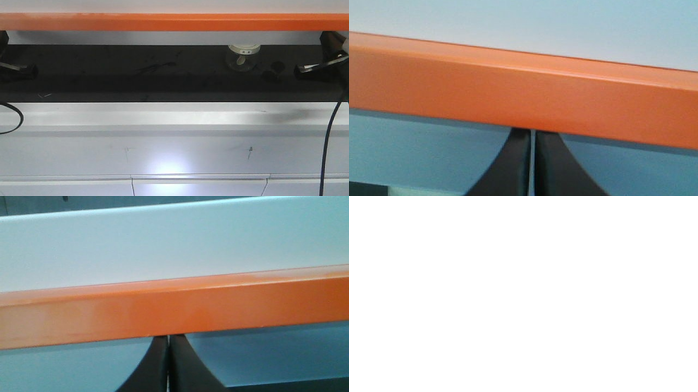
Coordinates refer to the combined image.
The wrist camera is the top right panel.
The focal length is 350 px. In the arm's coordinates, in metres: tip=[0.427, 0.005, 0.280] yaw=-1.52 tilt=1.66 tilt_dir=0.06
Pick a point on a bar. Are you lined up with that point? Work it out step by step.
Bar: at (533, 91)
Spot straight below the gripper: (534, 149)
Offset right in the picture: about -0.003 m
Offset up in the picture: about -0.004 m
Picture right, in the arm's axes = (cos(yaw), sin(yaw)) = (cos(-1.52), sin(-1.52)) = (0.051, -0.999)
Picture up, in the arm's axes = (-sin(yaw), cos(yaw)) = (0.999, 0.051)
Move = offset right * picture right + offset up * picture up = -0.003 * (0.051, -0.999) + (-0.004) * (0.999, 0.051) = (-0.004, 0.003) m
Target = tip + move = (0.427, 0.005) + (-0.004, 0.003) = (0.423, 0.008) m
Length of the move = sqrt((-0.004)^2 + 0.003^2) = 0.005 m
Lined up (within 0.02 m)? 0.005 < 0.02, so yes
